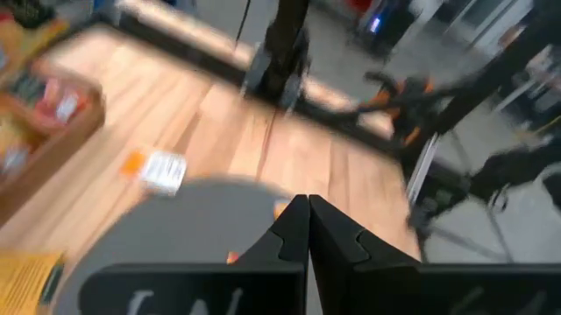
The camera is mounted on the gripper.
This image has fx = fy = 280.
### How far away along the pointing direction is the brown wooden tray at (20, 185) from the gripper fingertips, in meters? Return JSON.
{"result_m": 0.166}

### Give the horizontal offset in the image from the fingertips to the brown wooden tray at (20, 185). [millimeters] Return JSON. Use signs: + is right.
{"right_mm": -281}

